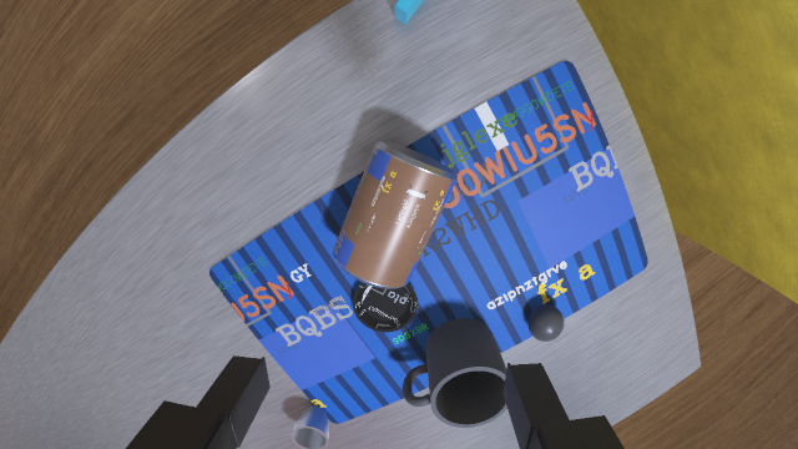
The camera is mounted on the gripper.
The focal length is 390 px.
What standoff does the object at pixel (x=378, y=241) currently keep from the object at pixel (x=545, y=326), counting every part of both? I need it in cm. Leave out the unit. 14.2
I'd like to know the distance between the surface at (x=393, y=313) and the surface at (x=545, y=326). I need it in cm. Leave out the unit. 15.9
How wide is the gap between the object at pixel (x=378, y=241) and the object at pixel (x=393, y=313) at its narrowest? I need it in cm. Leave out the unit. 1.1
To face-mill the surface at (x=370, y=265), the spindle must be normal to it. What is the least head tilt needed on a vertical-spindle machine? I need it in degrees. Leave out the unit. 6
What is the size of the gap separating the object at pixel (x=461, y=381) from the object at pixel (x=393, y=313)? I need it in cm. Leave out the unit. 3.1
